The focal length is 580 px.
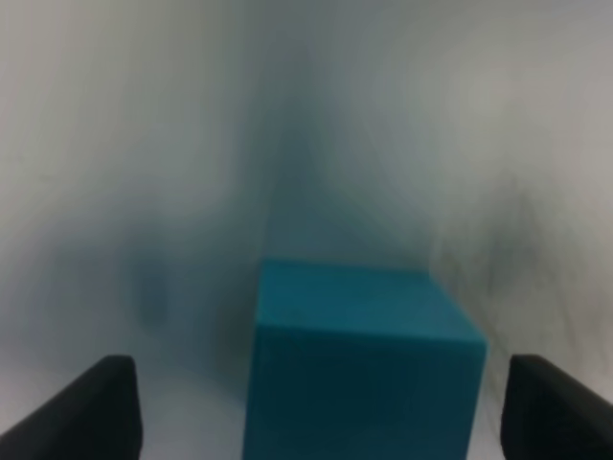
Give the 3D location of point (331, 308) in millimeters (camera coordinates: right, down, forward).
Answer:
(5, 15, 109)

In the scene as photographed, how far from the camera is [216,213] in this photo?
120 mm

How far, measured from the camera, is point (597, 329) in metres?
0.13

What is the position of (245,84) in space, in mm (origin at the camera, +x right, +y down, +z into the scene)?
(-12, -28, 117)

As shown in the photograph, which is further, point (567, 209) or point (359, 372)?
point (567, 209)

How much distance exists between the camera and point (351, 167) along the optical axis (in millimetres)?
120

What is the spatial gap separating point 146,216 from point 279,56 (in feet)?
0.14

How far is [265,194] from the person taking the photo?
119 mm

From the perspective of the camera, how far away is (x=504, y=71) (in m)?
0.12

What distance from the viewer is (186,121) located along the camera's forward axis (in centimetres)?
11.7

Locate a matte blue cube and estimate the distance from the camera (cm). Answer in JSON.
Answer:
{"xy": [363, 375], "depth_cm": 10.4}

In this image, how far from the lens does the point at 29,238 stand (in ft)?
0.39

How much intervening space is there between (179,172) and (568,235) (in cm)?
8.3

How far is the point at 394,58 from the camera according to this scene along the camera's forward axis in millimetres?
117

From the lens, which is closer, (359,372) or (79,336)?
(359,372)

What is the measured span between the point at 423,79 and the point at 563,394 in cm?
6.4

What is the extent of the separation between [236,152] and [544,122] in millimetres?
63
